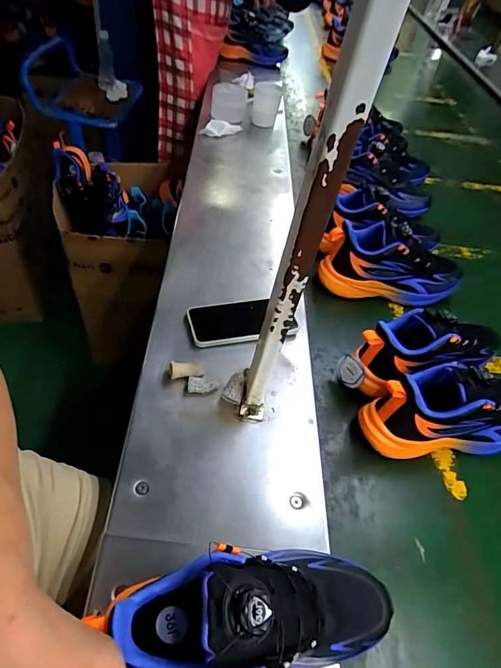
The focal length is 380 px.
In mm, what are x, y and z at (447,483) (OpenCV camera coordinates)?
(243, 195, 498)

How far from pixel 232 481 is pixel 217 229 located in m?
0.51

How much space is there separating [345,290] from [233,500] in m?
0.43

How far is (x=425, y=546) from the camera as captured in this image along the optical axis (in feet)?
1.44

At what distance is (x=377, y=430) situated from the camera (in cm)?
48.9

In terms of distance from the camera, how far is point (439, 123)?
4.479 ft

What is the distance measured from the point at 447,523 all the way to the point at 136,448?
1.253 feet

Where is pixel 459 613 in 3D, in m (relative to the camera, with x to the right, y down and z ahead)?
(0.215, 0.297, 0.397)

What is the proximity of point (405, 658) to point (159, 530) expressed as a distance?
0.27 meters

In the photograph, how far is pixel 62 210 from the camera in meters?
1.08

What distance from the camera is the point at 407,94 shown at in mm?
1544

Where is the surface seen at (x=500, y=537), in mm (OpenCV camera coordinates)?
(286, 243, 460)

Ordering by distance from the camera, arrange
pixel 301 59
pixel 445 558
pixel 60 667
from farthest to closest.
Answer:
pixel 301 59
pixel 445 558
pixel 60 667

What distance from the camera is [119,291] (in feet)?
3.71

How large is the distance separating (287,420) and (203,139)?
829mm

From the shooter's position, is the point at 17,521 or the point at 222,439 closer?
the point at 17,521

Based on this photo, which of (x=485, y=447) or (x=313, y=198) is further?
(x=485, y=447)

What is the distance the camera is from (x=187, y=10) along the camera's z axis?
45.59 inches

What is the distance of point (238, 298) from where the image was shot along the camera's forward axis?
2.056 ft

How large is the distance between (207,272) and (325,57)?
4.707 feet

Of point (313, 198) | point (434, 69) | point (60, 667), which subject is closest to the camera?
point (60, 667)

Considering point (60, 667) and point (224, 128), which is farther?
point (224, 128)

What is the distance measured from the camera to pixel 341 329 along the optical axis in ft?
2.17
